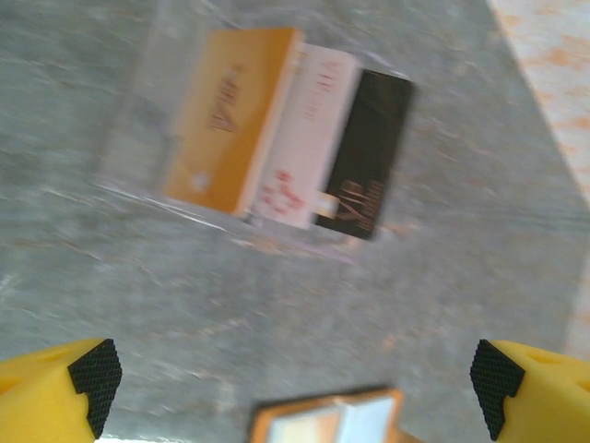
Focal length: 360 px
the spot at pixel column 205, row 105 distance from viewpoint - 0.169 meters
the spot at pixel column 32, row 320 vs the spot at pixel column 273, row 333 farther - The spot at pixel column 273, row 333
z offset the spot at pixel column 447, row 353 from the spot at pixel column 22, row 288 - 0.239 meters
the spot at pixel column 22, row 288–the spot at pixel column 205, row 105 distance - 0.112 meters
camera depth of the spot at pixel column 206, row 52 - 0.179 meters
